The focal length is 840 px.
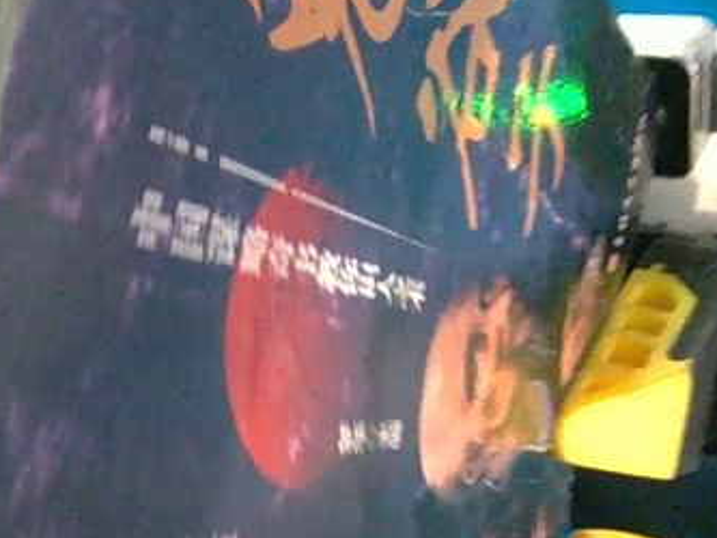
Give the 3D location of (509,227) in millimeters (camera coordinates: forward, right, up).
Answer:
(161, 28, 8)

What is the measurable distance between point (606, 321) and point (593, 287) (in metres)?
0.02

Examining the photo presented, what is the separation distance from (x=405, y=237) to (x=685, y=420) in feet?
0.45

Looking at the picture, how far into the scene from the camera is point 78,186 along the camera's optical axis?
62 millimetres

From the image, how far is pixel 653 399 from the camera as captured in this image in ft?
0.72

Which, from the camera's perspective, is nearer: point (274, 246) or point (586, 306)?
point (274, 246)

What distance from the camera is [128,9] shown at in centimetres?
6.4

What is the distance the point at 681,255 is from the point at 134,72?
0.22 meters

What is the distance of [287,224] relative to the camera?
9.3 cm

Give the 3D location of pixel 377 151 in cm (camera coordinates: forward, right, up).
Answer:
(11.0, 0.2, 1.5)

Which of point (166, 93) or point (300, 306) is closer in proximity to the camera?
point (166, 93)

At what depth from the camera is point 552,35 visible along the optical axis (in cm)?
15.9

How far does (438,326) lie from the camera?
0.455 ft

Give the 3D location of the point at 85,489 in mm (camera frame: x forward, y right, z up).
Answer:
(67, -23, -18)

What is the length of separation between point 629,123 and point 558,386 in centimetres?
6.9

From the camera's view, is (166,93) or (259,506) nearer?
(166,93)

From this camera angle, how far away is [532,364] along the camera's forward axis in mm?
190

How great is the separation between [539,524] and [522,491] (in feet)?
0.07

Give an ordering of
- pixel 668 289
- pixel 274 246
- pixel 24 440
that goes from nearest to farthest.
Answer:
1. pixel 24 440
2. pixel 274 246
3. pixel 668 289

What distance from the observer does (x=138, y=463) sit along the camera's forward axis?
0.07 metres

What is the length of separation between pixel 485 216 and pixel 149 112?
0.09 metres

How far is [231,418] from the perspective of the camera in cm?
8.8

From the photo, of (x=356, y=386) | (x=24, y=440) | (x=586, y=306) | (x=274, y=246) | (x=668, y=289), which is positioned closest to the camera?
(x=24, y=440)
